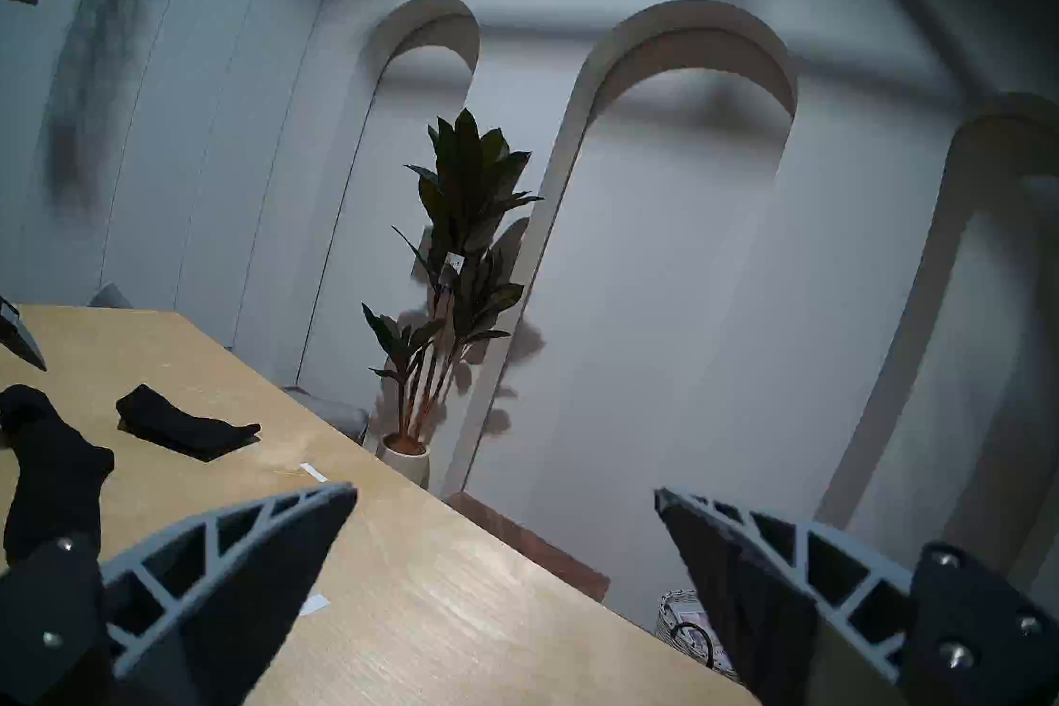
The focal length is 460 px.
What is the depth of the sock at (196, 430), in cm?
52.6
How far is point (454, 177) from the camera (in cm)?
161.3
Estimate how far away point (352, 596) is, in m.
0.380
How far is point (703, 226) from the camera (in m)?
1.666
